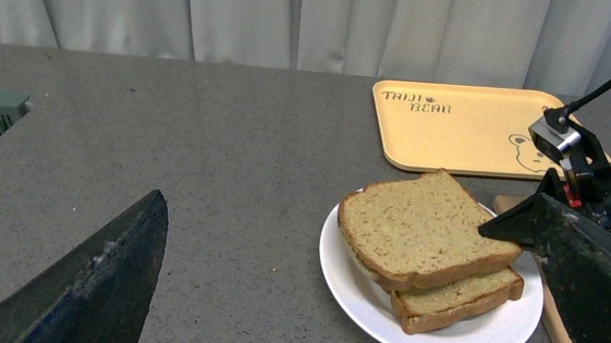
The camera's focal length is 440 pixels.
How far forward of the tool tip is the plate @ <484, 339>, along the tool axis in centimetres? Use a full sentence.
In the gripper's forward direction, the gap from the tips to the plate @ <484, 339> measures 13.4 cm.

In the gripper frame, where vertically is the plate @ <484, 339> compared with the gripper's line of pointing in centimetres? Use a full sentence.
Seen from the wrist camera, the plate @ <484, 339> sits off the gripper axis vertically, at 25.0 cm down.

Looking at the image, how far left or right of the fingertips is the plate @ <484, 339> in centimetres? Use a full sentence.
Measured sideways from the fingers, the position of the plate @ <484, 339> is 13.2 cm to the right.

